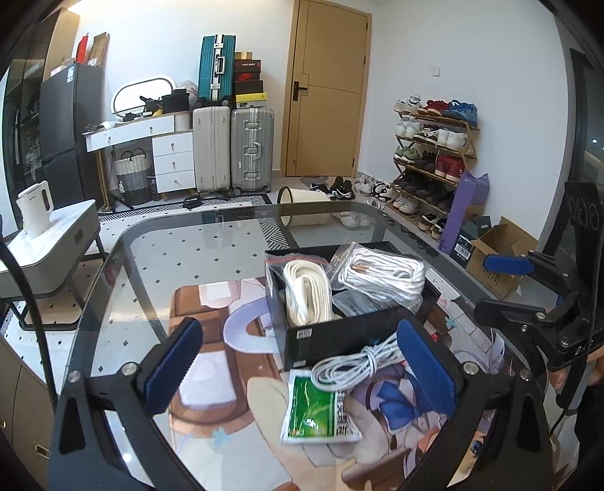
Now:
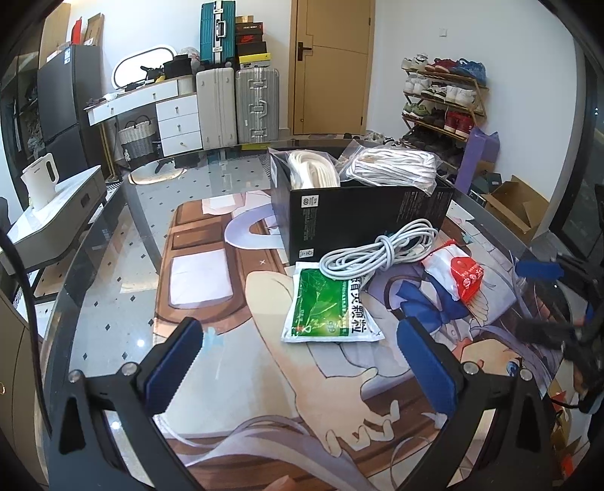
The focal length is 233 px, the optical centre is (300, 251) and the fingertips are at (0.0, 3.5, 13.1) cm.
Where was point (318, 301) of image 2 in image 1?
[309, 408]
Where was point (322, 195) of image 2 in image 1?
[315, 328]
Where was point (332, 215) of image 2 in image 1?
[324, 336]
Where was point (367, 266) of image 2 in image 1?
[352, 379]
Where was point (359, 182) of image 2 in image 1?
[351, 289]
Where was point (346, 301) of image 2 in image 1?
[332, 410]
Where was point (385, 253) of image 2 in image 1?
[368, 367]
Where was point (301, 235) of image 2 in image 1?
[295, 353]
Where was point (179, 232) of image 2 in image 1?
[179, 324]
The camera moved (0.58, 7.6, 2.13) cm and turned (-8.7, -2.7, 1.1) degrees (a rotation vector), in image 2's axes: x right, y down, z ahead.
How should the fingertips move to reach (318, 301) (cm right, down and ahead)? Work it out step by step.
Same point in image 1: (309, 408)
Lens distortion: too large to triangulate
Depth by eye ≈ 16.7 cm
Right of the camera = (x − centre x) × depth ÷ focal length = (318 − 300) × 16.7 ÷ 233 = 1.3 cm
Down from the camera = (y − centre y) × depth ÷ focal length = (301 − 251) × 16.7 ÷ 233 = 3.6 cm
Offset = (right, down, depth) − fingertips = (1.3, 3.6, 16.7) − (0.0, 3.5, 13.1) = (1.3, 0.1, 3.6) cm
Between the fingers? no
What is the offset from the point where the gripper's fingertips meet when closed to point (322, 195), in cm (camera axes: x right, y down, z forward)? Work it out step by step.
Same point in image 1: (315, 328)
Lens distortion: small
With the camera's turn undone = (315, 328) rotated by (8.7, 2.7, -1.1) degrees = (326, 290)
Disparity in y = 290 − 195 = 95 px
Pixels from centre = 290 − 251 = 39 px
Depth = (focal length × move down − pixels from centre × move ahead) ÷ disparity = (233 × 7.6 − 39 × 2.13) ÷ 95 = (1770.8 − 83.07) ÷ 95 = 1687.73 ÷ 95 = 17.8 cm
Right of the camera = (x − centre x) × depth ÷ focal length = (322 − 300) × 17.8 ÷ 233 = 1.7 cm
Down from the camera = (y − centre y) × depth ÷ focal length = (195 − 251) × 17.8 ÷ 233 = -4.3 cm
Offset = (right, down, depth) − fingertips = (1.7, -4.3, 17.8) − (0.0, 3.5, 13.1) = (1.7, -7.8, 4.7) cm
Between the fingers? no
